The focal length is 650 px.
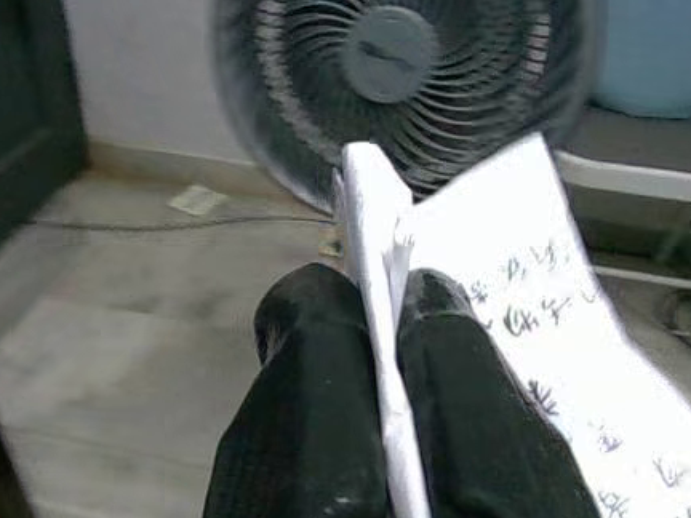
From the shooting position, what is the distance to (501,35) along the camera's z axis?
0.420 m

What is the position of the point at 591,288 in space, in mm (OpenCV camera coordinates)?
(44, 6, 120)

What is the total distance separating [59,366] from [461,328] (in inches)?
43.46

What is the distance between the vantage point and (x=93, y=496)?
0.873 metres

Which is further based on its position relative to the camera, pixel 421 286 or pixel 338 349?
pixel 421 286

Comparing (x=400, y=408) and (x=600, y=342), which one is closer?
(x=400, y=408)

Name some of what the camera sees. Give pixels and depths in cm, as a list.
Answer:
- folded white paper (560, 370): 11.5 cm

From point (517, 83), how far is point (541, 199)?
1.121 feet

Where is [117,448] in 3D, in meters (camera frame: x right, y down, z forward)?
(-0.334, 0.278, 0.934)

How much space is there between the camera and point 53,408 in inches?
38.69

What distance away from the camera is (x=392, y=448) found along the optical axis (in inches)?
2.49

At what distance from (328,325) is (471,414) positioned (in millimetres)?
19

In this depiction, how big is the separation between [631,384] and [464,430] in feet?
0.216

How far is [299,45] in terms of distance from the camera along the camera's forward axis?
1.475ft

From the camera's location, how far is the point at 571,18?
1.329 feet

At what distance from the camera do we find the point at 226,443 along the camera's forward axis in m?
0.064

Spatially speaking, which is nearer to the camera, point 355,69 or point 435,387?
point 435,387

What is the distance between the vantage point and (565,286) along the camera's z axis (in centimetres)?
11.6
